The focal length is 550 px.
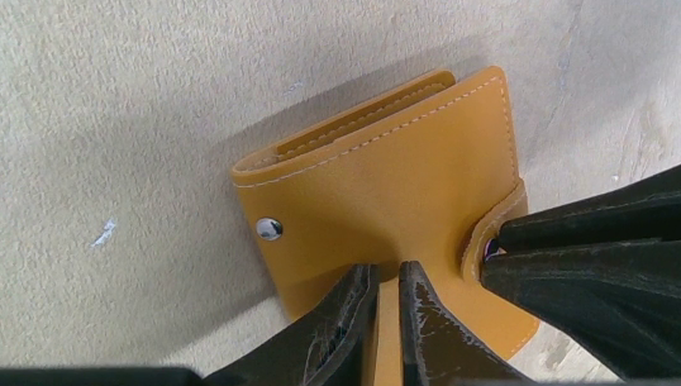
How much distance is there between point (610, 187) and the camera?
0.712ft

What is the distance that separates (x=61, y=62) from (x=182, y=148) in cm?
2.9

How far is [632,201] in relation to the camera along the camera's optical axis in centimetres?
12.4

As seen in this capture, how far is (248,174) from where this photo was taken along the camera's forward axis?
132 millimetres

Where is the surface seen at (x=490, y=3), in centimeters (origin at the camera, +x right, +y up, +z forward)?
(4.6, 5.8, 16.0)

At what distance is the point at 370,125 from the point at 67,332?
0.08m

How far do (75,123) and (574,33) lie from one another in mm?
154

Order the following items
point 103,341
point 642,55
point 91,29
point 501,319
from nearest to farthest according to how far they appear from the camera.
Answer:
1. point 91,29
2. point 103,341
3. point 501,319
4. point 642,55

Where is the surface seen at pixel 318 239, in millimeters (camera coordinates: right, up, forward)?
(-5, -12, 139)

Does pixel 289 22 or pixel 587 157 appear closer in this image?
pixel 289 22

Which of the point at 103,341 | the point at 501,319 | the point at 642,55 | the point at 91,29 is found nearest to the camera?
the point at 91,29

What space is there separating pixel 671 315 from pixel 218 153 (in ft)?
0.37

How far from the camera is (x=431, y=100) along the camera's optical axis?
0.14 m

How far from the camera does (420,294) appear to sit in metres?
0.11

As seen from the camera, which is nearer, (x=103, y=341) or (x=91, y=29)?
(x=91, y=29)

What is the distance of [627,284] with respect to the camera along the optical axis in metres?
0.11

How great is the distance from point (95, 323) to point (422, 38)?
110 mm

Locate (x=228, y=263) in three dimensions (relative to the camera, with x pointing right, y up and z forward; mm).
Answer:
(-28, -18, 146)

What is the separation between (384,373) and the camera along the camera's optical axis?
0.533 feet

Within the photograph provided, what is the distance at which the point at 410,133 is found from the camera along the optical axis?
139 millimetres

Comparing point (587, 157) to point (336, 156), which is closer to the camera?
point (336, 156)

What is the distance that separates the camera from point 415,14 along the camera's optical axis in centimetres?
14.9

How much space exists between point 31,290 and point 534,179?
0.15 metres
